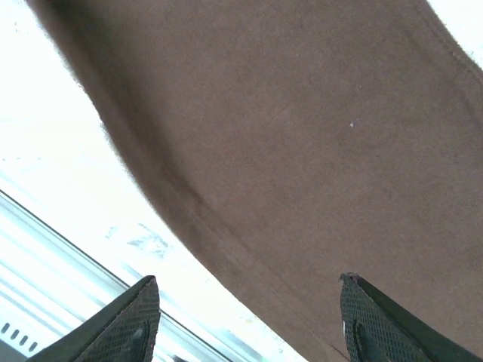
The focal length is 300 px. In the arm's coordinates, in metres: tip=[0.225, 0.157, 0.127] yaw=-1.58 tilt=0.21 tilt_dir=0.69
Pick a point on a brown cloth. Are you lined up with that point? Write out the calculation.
Brown cloth: pixel (300, 136)
Going straight down, the gripper lands at: (271, 182)
Offset right in the image: about 0.020 m
Offset up in the image: about 0.032 m
Image right, in the arm's axes = (cos(yaw), sin(yaw)) = (cos(-1.58), sin(-1.58)) = (-0.009, -1.000)
Image up, in the arm's axes = (-sin(yaw), cos(yaw)) = (1.000, -0.009)
Move = offset right * image right + offset up * image up = 0.020 * (-0.009, -1.000) + 0.032 * (1.000, -0.009) = (0.032, -0.020) m
Goal = tip + move = (0.225, 0.157) + (0.032, -0.020) = (0.257, 0.137) m
Distance to move = sqrt(0.032^2 + (-0.020)^2) = 0.038 m
Lined up (within 0.02 m)? 0.038 >= 0.02, so no
